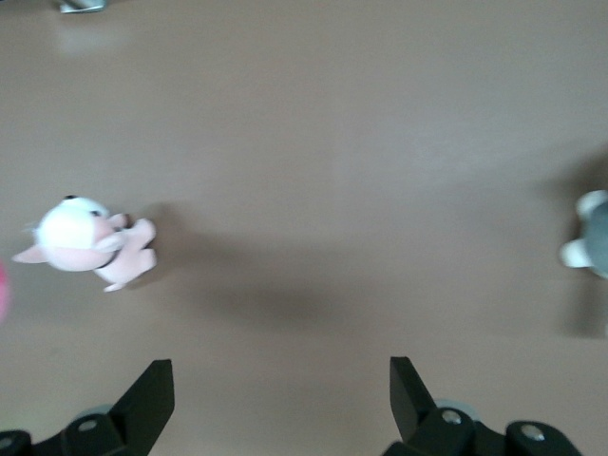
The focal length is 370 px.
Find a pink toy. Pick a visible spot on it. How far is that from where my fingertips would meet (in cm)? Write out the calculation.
Where the fingertips would meet: pixel (282, 363), depth: about 16.4 cm
Pink toy: pixel (79, 237), depth: about 53.0 cm
Ahead = object depth - fingertip depth = 53.0 - 16.4 = 36.6 cm
Right of the fingertips: about -31.9 cm
Down from the fingertips: about -4.7 cm
Straight-line distance = sqrt(ahead^2 + right^2 + down^2) = sqrt(36.6^2 + (-31.9)^2 + (-4.7)^2) = 48.8 cm
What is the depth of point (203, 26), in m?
0.618
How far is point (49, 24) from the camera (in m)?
0.680
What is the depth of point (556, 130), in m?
0.524
